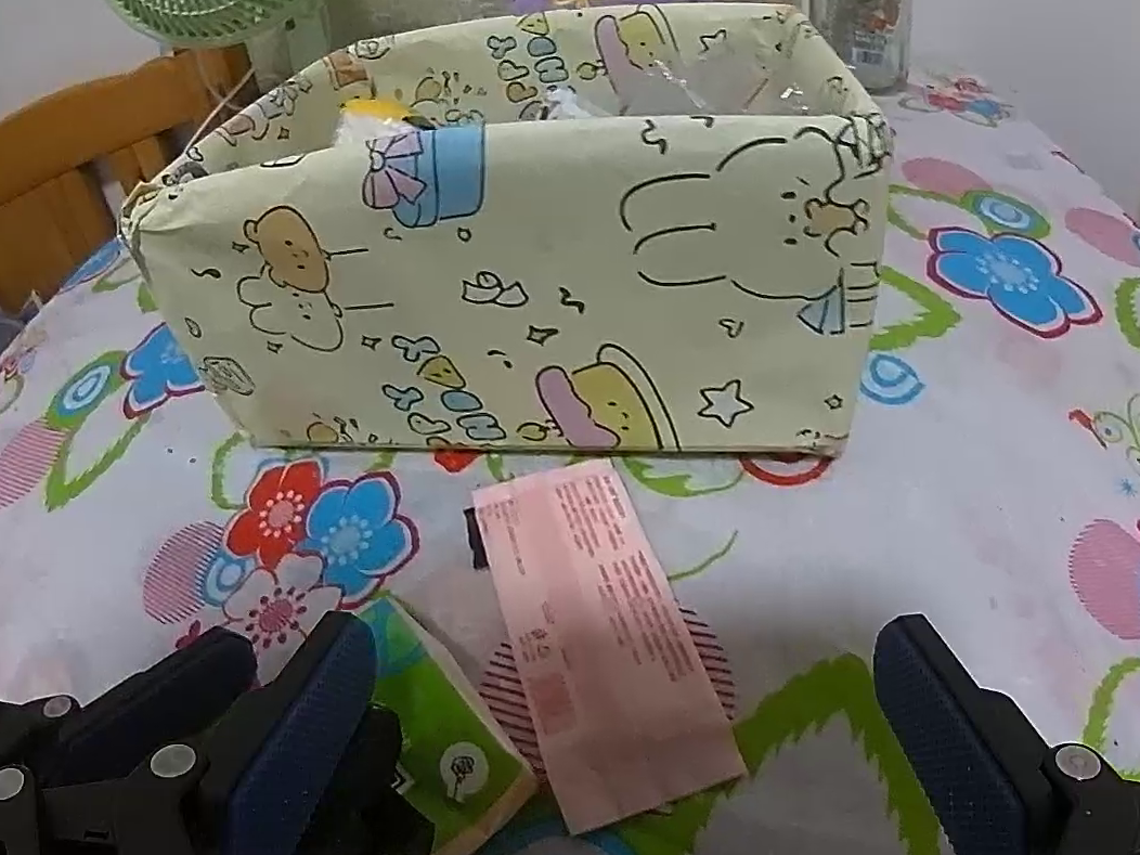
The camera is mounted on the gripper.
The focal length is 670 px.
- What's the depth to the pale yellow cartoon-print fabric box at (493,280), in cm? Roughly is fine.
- around 14 cm
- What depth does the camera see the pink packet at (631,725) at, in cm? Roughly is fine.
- around 13 cm
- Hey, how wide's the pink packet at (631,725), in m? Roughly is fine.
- around 0.04 m
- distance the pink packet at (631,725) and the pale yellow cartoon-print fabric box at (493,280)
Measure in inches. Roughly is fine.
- around 4 in
